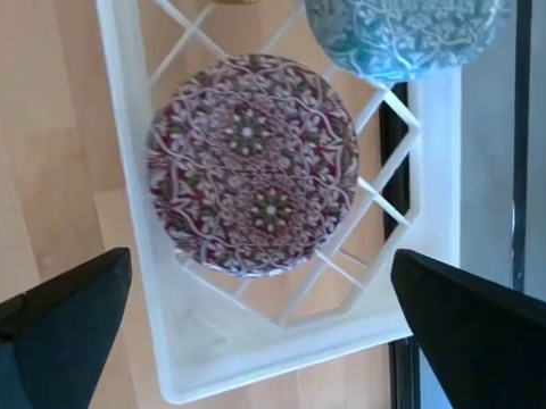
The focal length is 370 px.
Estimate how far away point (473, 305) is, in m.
0.076
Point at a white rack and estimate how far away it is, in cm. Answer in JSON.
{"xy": [226, 345], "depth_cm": 14.7}
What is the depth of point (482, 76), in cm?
134.0
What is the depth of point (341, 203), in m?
0.105
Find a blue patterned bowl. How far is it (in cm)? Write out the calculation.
Location: (390, 40)
Endpoints: (317, 41), (490, 41)
Span in the image = 490 - 317 = 173 px
Physical span: about 5.3 cm
Depth = focal length * physical span / span in the image = 370 * 5.3 / 173 = 11.3 cm
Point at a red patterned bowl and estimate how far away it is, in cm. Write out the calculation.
Location: (251, 140)
Endpoints: (253, 55), (253, 276)
Span in the image = 276 - 55 = 221 px
Physical span: about 6.0 cm
Depth = focal length * physical span / span in the image = 370 * 6.0 / 221 = 10.0 cm
